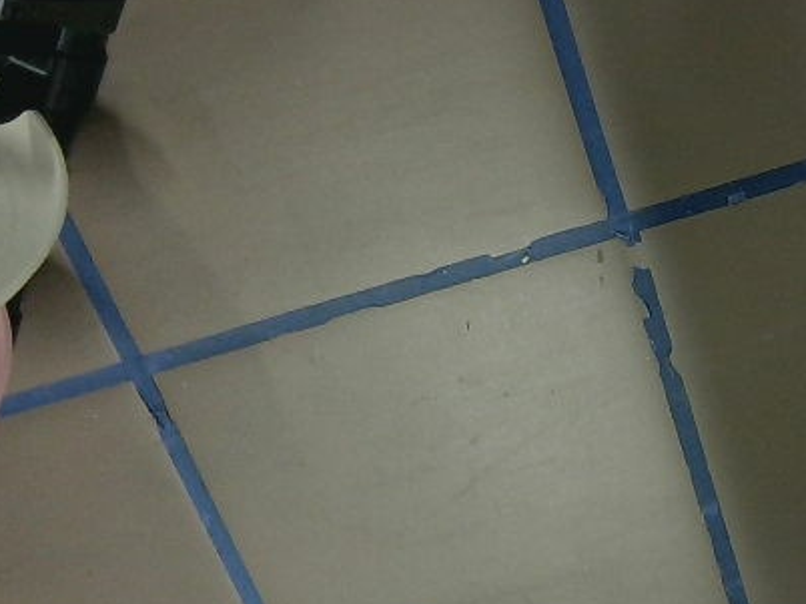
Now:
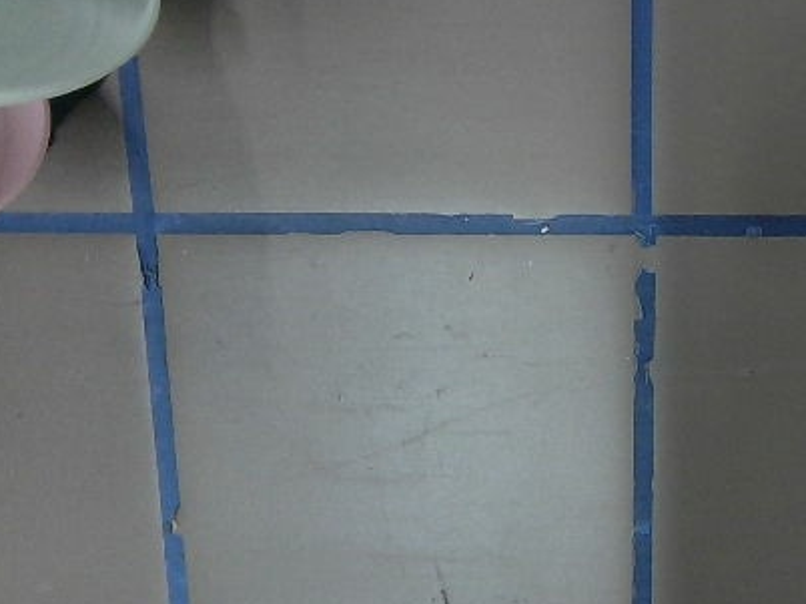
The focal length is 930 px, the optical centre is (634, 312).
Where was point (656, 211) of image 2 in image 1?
[631, 207]
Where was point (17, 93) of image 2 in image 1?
out of view
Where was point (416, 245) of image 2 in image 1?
[404, 311]
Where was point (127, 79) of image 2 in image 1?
[68, 237]
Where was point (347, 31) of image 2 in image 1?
[263, 121]
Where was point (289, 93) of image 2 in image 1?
[228, 201]
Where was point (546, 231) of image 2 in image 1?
[527, 260]
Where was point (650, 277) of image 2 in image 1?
[646, 274]
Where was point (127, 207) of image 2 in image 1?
[114, 358]
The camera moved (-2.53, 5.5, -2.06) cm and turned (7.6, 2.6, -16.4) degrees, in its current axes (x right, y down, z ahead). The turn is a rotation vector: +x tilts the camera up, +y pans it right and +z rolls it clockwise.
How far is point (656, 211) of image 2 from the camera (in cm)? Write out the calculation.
Same point in image 1: (631, 207)
Lens distortion: small
Corrected for the turn = (631, 207) rotated by (-7.6, -2.6, 16.4) degrees = (602, 327)
Parallax in y = 327 - 211 = 116 px
Pixels from centre = 327 - 312 = 15 px
Depth = (focal length * move down - pixels from centre * move ahead) / parallax = (930 * 5.5 - 15 * (-2.06)) / 116 = (5115 - (-30.9)) / 116 = 5145.9 / 116 = 44.4 cm
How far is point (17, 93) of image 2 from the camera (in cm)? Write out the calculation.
Same point in image 1: out of view, so can't triangulate
Depth by eye: about 32.4 cm
